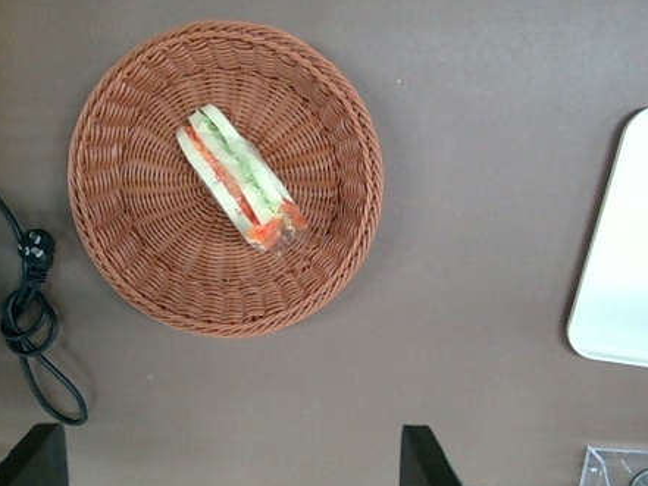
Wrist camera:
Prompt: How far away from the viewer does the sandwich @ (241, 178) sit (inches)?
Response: 18.8 in.

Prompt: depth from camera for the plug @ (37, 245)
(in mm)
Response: 554 mm.

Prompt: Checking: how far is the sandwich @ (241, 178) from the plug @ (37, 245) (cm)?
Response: 24.0 cm.

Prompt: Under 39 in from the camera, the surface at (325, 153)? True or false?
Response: True.

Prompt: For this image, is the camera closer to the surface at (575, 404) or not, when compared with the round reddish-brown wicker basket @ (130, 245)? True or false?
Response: False.

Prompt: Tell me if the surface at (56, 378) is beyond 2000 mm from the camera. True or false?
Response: False.

